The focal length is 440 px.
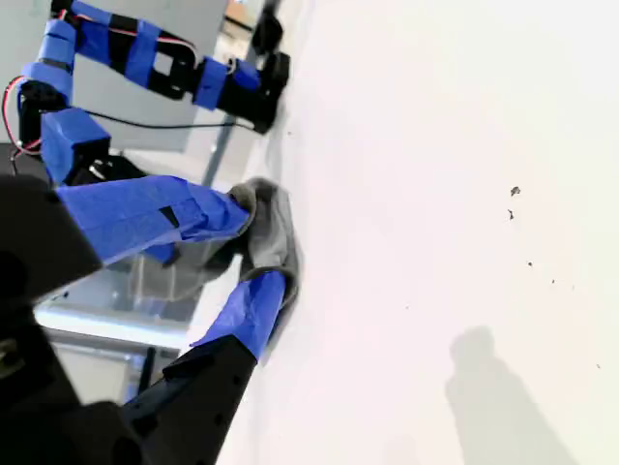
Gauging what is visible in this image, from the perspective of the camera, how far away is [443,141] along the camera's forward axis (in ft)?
0.664

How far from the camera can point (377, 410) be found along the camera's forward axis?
0.629 feet

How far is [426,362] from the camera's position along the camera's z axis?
0.169 metres

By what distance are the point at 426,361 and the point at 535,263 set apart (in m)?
0.059

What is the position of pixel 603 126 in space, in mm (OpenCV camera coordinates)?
(82, -30, 124)

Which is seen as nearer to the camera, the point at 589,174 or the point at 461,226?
the point at 589,174

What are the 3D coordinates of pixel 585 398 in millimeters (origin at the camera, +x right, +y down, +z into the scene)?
(67, 41, 108)

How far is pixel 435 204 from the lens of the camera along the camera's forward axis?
0.634 feet

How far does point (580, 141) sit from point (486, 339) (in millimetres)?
67

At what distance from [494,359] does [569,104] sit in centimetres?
8.4

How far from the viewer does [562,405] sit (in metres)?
0.113

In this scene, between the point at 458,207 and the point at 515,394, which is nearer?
the point at 515,394

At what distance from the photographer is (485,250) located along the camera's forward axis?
156mm

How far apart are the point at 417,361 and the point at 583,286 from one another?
0.075m

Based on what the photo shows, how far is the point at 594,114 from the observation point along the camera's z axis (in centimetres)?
12.7

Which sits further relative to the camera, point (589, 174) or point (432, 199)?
point (432, 199)

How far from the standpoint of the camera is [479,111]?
0.183m
